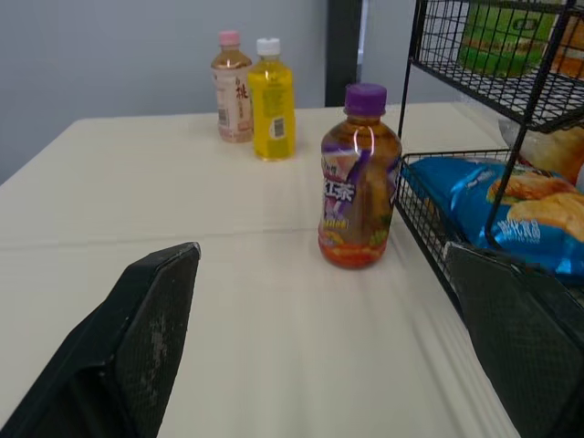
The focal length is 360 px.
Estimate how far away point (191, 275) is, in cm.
9.4
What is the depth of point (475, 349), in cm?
8.7
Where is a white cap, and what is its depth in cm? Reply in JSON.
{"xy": [268, 46], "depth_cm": 43.6}
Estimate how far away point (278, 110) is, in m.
0.47
